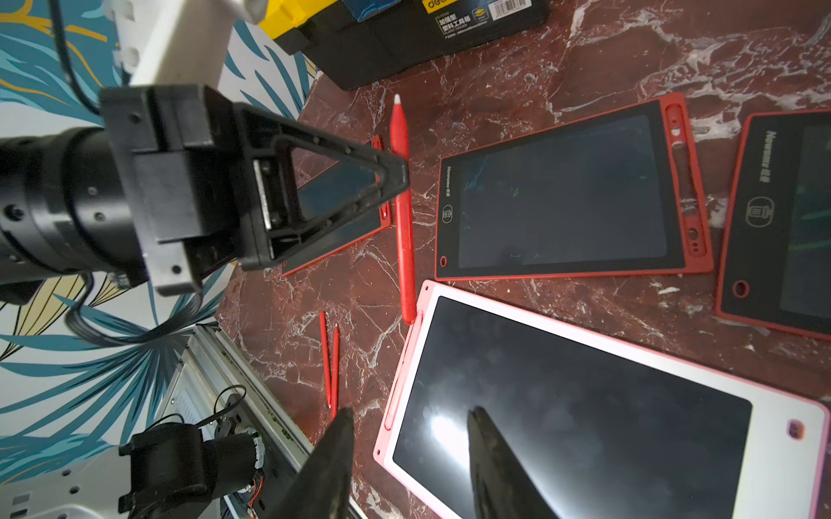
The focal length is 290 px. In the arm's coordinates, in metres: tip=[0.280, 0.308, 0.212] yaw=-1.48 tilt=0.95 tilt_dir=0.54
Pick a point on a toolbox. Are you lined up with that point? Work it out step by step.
Toolbox: at (405, 40)
Spot straight below the gripper: (526, 391)
Gap right in the picture ≈ -0.088 m
Gap up in the picture ≈ 0.392 m
Picture right, in the arm's axes = (cos(yaw), sin(yaw)) = (cos(-1.48), sin(-1.48)) = (0.091, -0.996)
Picture up, in the arm's axes = (-sin(yaw), cos(yaw)) = (0.996, 0.091)
Move = gap right · picture right + gap up · picture up = -0.088 · (0.091, -0.996) + 0.392 · (0.996, 0.091) = (0.382, 0.123) m
Target = tip + move = (0.280, 0.308) + (0.382, 0.123) = (0.662, 0.431) m
Length of the move = √(0.382² + 0.123²) = 0.401 m
Lined up (within 0.02 m)? 0.401 ≥ 0.02, so no
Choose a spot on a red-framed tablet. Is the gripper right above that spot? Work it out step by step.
Red-framed tablet: at (562, 193)
Spot straight below the gripper: (526, 391)
Gap right in the picture ≈ 0.054 m
Gap up in the picture ≈ 0.163 m
Picture right, in the arm's axes = (cos(yaw), sin(yaw)) = (cos(-1.48), sin(-1.48)) = (0.091, -0.996)
Picture up, in the arm's axes = (-sin(yaw), cos(yaw)) = (0.996, 0.091)
Move = gap right · picture right + gap up · picture up = 0.054 · (0.091, -0.996) + 0.163 · (0.996, 0.091) = (0.167, -0.039) m
Target = tip + move = (0.280, 0.308) + (0.167, -0.039) = (0.447, 0.269) m
Length of the move = √(0.167² + (-0.039)²) = 0.171 m
Lined up (within 0.02 m)? 0.171 ≥ 0.02, so no
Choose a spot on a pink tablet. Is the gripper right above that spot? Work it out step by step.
Pink tablet: at (584, 405)
Spot straight below the gripper: (526, 391)
Gap right in the picture ≈ 0.042 m
Gap up in the picture ≈ -0.007 m
Picture right, in the arm's axes = (cos(yaw), sin(yaw)) = (cos(-1.48), sin(-1.48)) = (0.091, -0.996)
Picture up, in the arm's axes = (-sin(yaw), cos(yaw)) = (0.996, 0.091)
Move = gap right · picture right + gap up · picture up = 0.042 · (0.091, -0.996) + (-0.007) · (0.996, 0.091) = (-0.003, -0.042) m
Target = tip + move = (0.280, 0.308) + (-0.003, -0.042) = (0.277, 0.266) m
Length of the move = √((-0.003)² + (-0.042)²) = 0.042 m
Lined up (within 0.02 m)? 0.042 ≥ 0.02, so no
